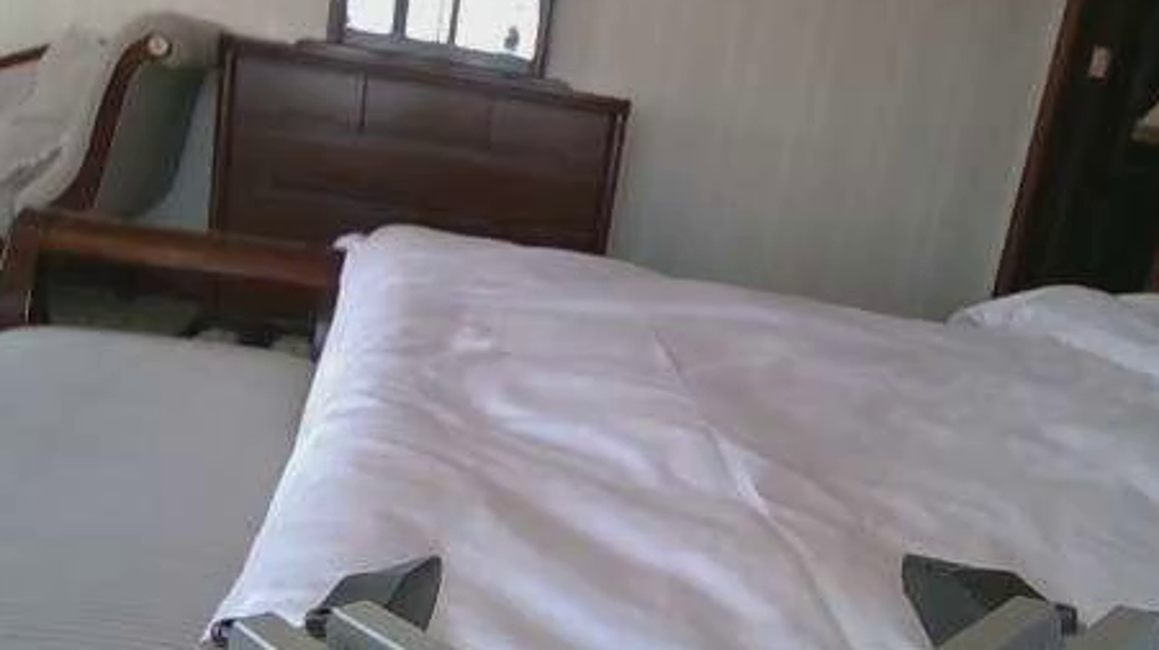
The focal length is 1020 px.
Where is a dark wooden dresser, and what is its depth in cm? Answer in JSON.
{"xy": [337, 140], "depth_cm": 286.8}
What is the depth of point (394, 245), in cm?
144.8
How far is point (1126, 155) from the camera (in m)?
3.531
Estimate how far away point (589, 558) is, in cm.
57.5
